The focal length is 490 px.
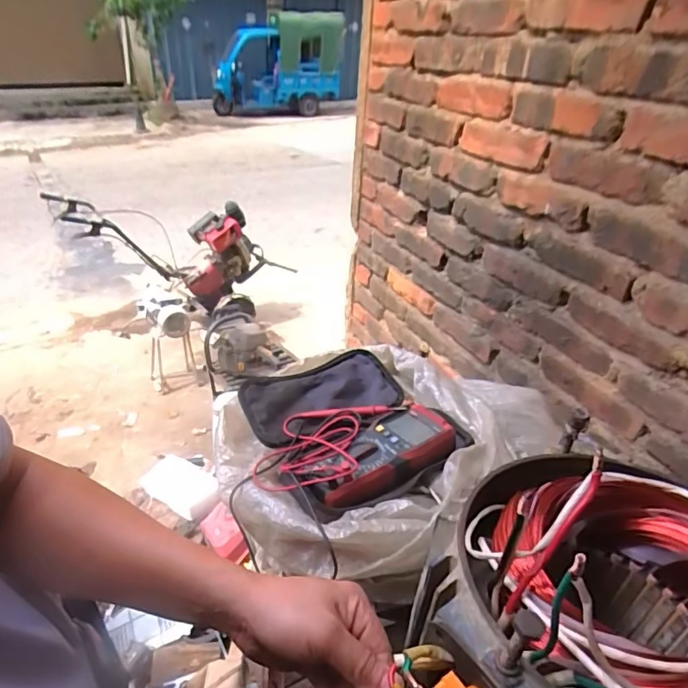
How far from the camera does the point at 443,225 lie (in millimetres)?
1235

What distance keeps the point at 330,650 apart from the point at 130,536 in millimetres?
171

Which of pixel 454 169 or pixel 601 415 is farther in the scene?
pixel 454 169

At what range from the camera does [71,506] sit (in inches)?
13.73

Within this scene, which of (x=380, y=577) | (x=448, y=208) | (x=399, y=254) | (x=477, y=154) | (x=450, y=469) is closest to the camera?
(x=380, y=577)

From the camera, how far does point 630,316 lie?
2.704 ft

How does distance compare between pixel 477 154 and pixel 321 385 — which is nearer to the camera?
pixel 321 385

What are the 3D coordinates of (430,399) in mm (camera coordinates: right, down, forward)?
(120, 82, 699)

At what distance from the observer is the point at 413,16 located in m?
1.147

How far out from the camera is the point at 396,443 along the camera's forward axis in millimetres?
594

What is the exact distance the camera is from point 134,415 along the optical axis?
2570 millimetres

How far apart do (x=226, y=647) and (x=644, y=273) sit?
120.4 centimetres

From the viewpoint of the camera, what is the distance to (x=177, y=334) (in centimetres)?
276.3

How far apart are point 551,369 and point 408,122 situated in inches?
27.32

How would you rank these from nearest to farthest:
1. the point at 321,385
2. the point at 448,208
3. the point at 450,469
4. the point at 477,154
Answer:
the point at 450,469 → the point at 321,385 → the point at 477,154 → the point at 448,208

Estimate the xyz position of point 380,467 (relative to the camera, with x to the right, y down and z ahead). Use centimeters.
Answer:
(4.1, 14.7, 56.5)

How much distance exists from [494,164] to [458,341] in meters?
0.403

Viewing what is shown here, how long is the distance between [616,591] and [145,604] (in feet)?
1.222

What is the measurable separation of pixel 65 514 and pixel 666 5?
0.885 meters

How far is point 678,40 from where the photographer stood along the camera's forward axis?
2.264ft

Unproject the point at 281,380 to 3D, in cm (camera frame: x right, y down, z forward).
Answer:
(-9.2, 5.6, 70.1)

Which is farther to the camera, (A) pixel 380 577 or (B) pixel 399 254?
(B) pixel 399 254

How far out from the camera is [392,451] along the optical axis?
22.86 inches
